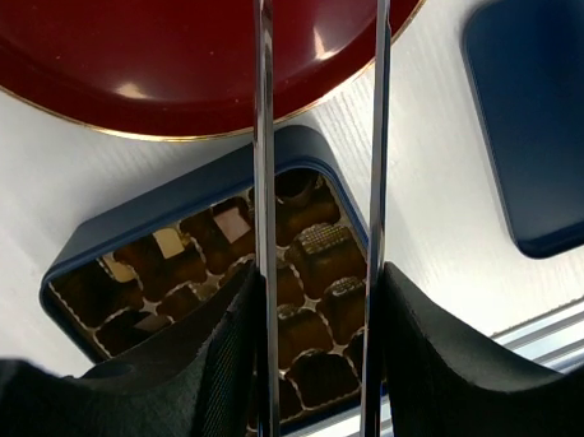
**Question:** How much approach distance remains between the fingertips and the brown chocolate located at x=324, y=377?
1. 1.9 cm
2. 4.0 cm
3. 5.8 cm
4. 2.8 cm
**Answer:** 3.

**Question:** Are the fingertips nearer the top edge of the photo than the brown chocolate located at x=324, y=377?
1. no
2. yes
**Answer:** 2.

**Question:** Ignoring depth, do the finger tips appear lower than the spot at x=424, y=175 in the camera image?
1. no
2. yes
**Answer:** 2.

